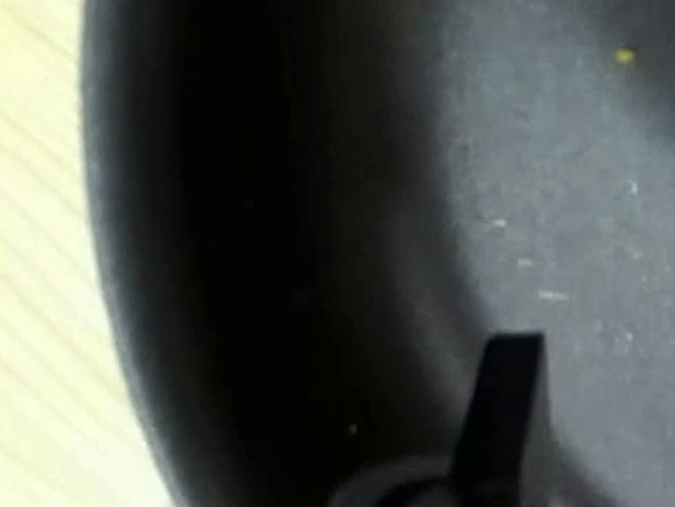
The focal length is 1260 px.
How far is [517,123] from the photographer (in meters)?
0.21

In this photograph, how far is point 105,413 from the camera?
26.3cm

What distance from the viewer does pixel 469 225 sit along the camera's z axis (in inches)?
8.64

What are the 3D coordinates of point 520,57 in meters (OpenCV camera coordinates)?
(0.030, -0.032, 0.207)

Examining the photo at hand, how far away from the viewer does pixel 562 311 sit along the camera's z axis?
0.727ft

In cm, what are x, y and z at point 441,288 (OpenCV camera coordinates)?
(1.8, 0.6, 22.3)

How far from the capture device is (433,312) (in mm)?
224

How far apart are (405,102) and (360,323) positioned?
38 millimetres

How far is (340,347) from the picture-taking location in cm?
21.5

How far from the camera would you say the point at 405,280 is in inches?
8.71

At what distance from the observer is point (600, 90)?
205 mm

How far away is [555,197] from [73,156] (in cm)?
8.7

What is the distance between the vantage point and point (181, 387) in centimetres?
18.2

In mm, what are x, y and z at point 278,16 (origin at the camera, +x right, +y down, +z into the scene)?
(-8, -35, 191)

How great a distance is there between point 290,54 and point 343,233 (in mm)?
32
